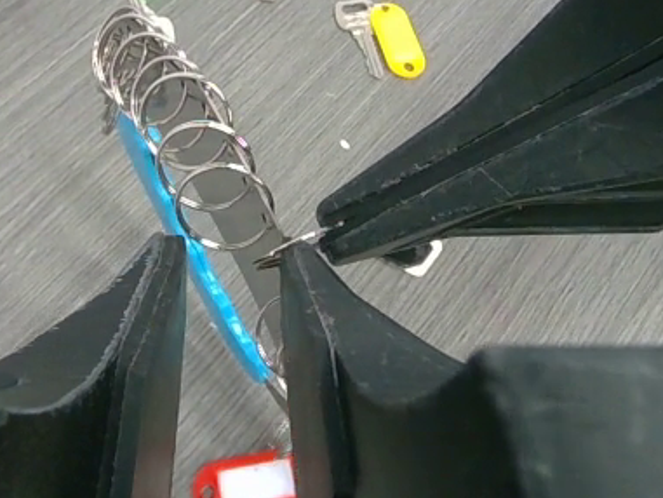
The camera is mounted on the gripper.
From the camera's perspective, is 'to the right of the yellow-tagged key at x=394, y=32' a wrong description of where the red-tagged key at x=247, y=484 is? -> yes
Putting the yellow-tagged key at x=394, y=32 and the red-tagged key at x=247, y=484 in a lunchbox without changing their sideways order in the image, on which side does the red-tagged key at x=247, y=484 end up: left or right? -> left
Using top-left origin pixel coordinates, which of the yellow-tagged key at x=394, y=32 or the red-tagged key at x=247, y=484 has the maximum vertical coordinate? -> the red-tagged key
